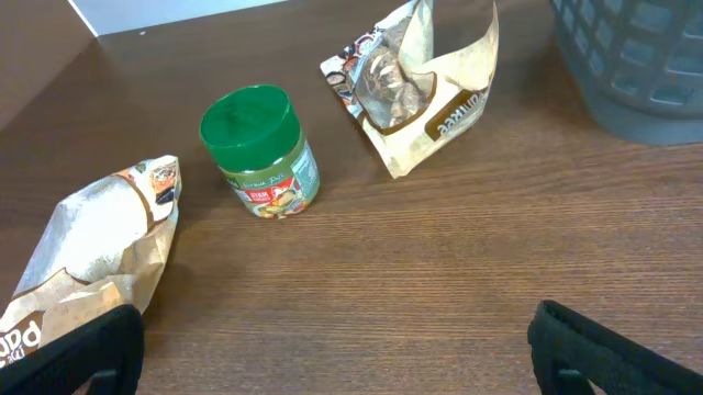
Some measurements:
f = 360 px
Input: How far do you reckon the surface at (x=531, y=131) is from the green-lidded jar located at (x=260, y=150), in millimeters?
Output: It comes to 219 mm.
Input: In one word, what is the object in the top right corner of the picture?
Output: Basket
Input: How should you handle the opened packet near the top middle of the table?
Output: Gently, keeping it upright to avoid spills
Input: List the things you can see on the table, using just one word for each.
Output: Jar, bags, basket
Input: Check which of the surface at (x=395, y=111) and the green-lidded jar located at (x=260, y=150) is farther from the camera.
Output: The farther one is the surface at (x=395, y=111).
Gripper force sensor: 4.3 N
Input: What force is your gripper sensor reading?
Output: My gripper force sensor reads 4.3 N.
